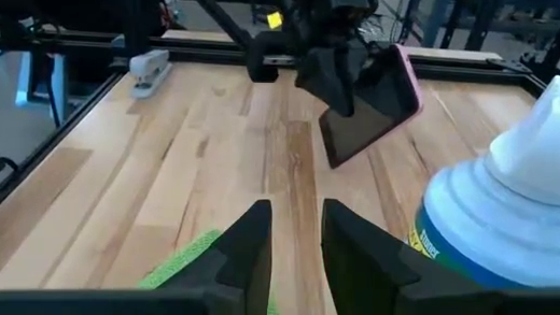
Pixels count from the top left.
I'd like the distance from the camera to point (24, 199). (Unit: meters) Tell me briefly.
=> Relative to the camera, point (24, 199) sits at a depth of 0.340 m.
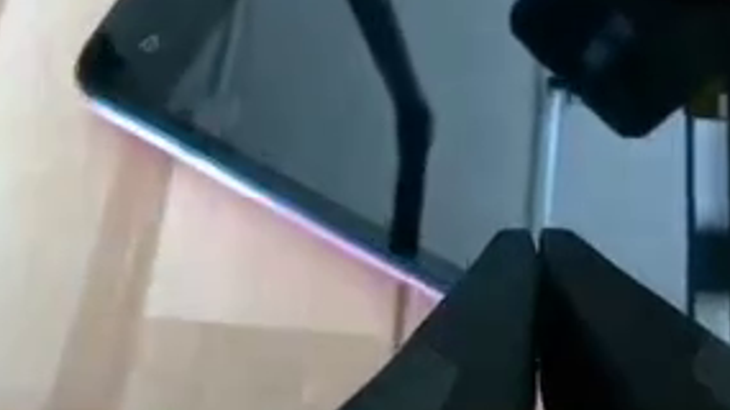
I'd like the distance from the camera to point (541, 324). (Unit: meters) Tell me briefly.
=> Relative to the camera, point (541, 324) sits at a depth of 0.085 m.
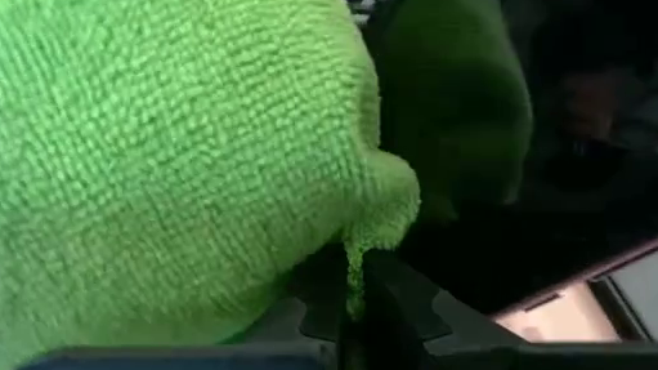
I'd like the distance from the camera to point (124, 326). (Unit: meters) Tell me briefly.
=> Relative to the camera, point (124, 326) sits at a depth of 0.086 m.
